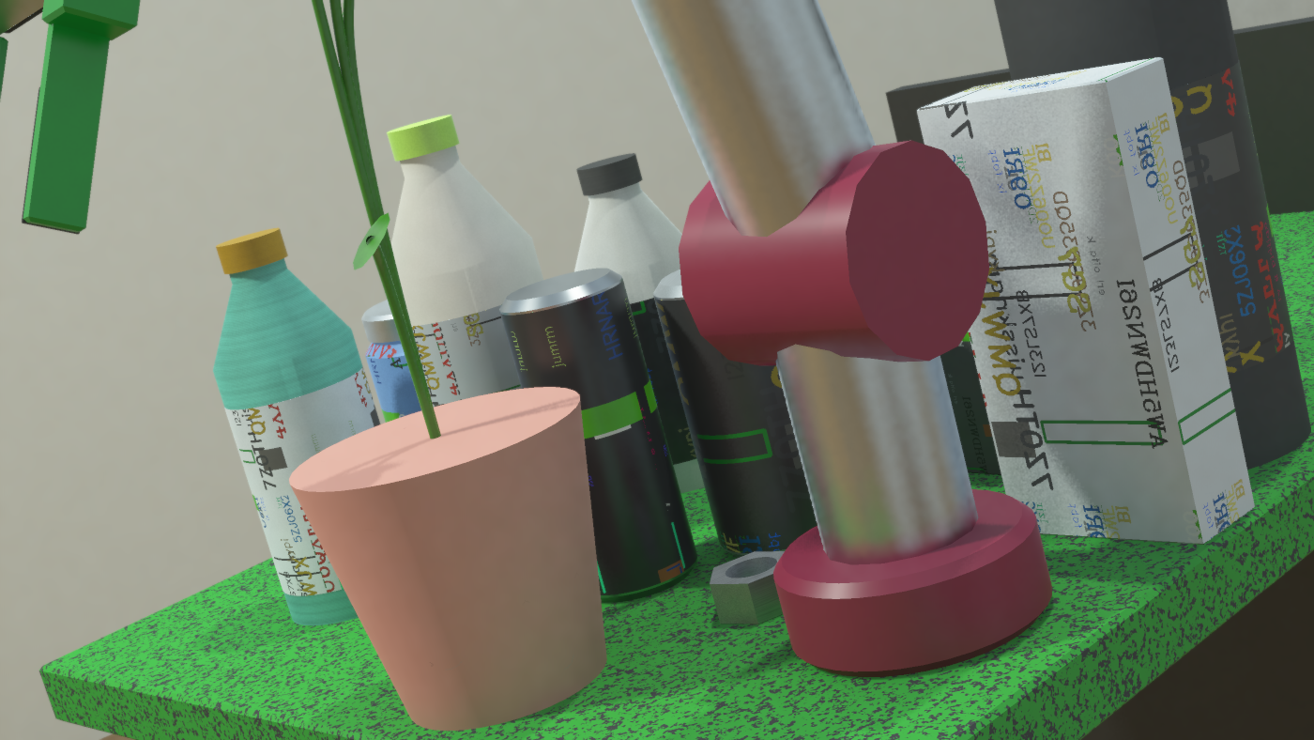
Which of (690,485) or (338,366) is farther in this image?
(690,485)

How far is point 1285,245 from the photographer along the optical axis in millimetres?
1116

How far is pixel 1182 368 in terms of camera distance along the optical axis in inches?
27.08

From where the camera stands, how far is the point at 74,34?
17.23 inches

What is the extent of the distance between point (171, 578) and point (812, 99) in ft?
10.278

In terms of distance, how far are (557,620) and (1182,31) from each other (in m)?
0.324

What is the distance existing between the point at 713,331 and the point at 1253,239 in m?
0.232

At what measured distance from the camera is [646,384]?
31.41 inches

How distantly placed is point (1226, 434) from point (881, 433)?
14.5 cm

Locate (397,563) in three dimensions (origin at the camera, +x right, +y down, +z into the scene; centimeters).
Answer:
(-9.3, 6.9, 68.4)

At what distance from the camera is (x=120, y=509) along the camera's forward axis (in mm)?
3512

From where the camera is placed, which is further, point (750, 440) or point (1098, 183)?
point (750, 440)

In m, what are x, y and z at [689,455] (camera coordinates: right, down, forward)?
(0.016, 0.042, 0.937)

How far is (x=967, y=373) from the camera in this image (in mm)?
831

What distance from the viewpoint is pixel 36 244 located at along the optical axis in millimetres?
3412

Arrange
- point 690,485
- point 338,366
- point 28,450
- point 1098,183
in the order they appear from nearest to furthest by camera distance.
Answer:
1. point 1098,183
2. point 338,366
3. point 690,485
4. point 28,450

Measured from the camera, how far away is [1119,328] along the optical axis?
2.265 ft
